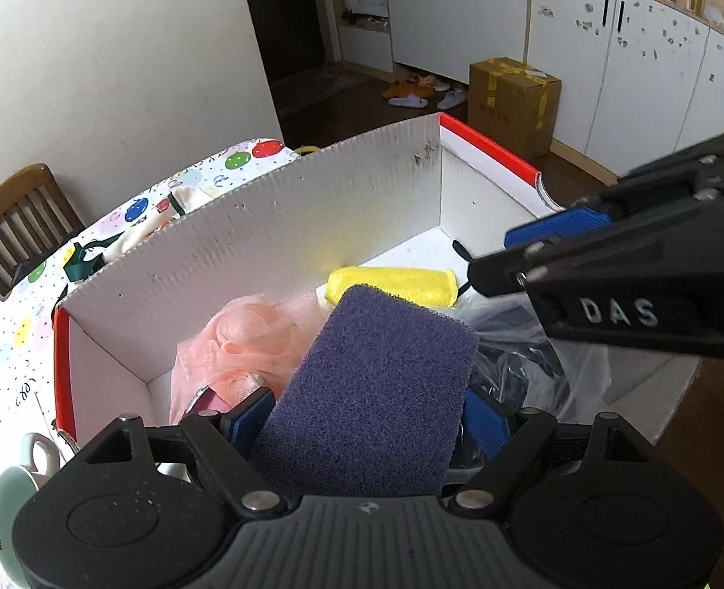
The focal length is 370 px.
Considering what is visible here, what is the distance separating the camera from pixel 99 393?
15.7 cm

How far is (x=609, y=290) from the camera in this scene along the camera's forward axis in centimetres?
6.0

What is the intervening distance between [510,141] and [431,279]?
1.478 metres

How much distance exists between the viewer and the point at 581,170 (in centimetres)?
140.0

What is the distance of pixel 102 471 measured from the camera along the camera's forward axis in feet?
0.179

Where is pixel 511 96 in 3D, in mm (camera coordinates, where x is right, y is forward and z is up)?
(606, 1241, 815)

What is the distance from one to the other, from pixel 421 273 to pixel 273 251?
3.83 inches

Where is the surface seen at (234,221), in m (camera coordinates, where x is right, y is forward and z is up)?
(-0.072, 0.194, 0.041)

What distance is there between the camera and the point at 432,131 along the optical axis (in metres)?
0.217

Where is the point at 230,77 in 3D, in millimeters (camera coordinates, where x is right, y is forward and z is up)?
(-397, 907, 656)

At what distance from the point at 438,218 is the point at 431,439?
201 mm

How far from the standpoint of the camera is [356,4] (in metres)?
1.958

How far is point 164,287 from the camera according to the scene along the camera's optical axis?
0.635 ft

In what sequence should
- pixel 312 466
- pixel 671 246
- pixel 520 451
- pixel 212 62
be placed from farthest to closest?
pixel 212 62 → pixel 312 466 → pixel 520 451 → pixel 671 246

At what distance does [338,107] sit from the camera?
198.5cm

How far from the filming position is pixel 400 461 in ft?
0.356

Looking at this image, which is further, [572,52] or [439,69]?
[439,69]

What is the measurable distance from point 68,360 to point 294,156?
1.029ft

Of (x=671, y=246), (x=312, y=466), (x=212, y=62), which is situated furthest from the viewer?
(x=212, y=62)

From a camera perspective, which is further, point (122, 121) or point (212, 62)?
point (212, 62)

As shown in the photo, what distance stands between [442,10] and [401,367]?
6.676 feet

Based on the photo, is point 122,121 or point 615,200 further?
point 122,121

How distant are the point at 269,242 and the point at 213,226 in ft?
0.127
